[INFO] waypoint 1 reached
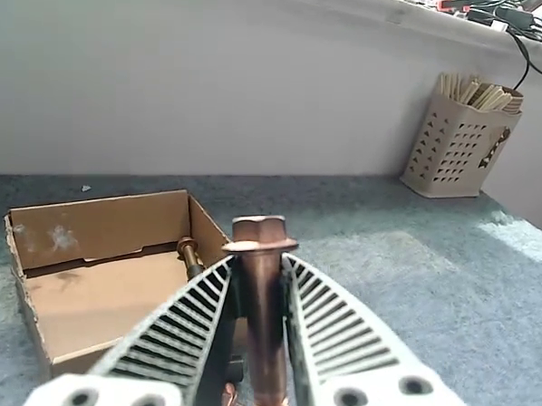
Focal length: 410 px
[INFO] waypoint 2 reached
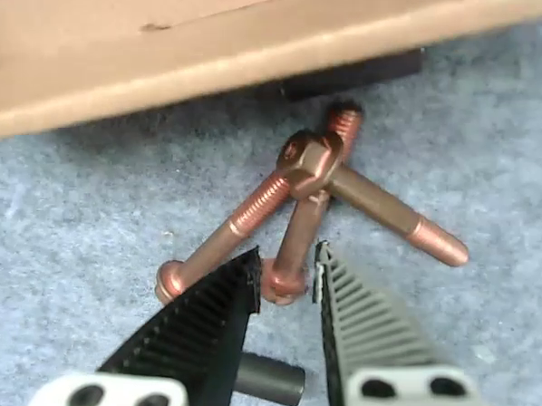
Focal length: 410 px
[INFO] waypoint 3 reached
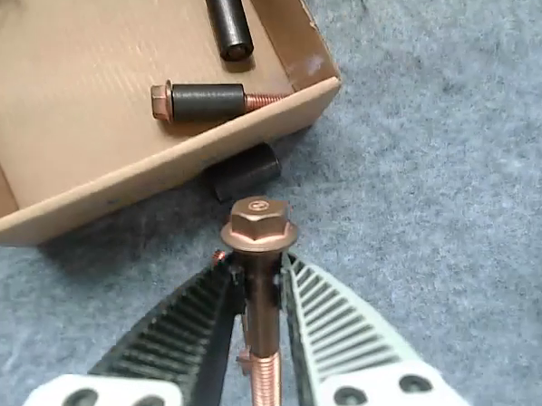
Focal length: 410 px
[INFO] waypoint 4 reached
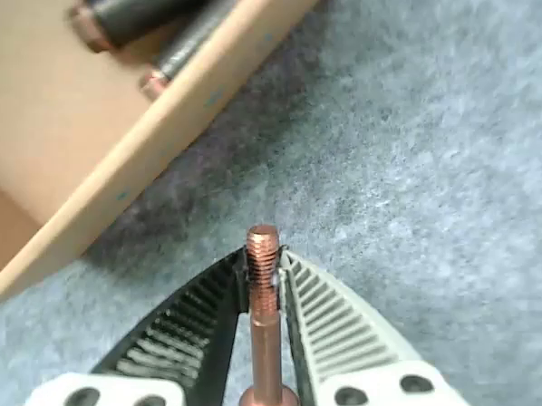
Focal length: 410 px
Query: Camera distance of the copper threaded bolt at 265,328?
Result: 12.1 centimeters
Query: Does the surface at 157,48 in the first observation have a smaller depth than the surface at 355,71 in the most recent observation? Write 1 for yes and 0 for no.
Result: 0
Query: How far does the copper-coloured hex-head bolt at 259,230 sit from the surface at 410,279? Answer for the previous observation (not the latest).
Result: 12.9 centimeters
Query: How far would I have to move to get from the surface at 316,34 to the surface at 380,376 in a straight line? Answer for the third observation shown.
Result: 14.3 centimeters
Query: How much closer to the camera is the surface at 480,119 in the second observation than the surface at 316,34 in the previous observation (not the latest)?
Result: 6.2 centimeters
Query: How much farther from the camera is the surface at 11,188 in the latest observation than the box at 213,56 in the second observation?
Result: 10.1 centimeters
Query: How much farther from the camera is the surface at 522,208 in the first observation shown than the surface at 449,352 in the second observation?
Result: 77.8 centimeters
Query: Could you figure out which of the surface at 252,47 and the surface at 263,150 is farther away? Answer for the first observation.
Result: The surface at 263,150
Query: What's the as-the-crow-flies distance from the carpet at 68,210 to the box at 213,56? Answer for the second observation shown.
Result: 11.4 centimeters
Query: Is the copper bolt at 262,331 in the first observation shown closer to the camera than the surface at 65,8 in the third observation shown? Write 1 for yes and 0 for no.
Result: 1
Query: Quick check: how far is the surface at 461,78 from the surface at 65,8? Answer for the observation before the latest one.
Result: 21.7 centimeters
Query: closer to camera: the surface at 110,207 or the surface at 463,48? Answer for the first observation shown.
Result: The surface at 110,207
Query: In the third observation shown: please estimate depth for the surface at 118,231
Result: 19.9 centimeters
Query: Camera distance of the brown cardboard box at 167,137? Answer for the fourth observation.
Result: 12.0 centimeters
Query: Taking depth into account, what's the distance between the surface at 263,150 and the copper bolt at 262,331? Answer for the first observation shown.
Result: 47.7 centimeters
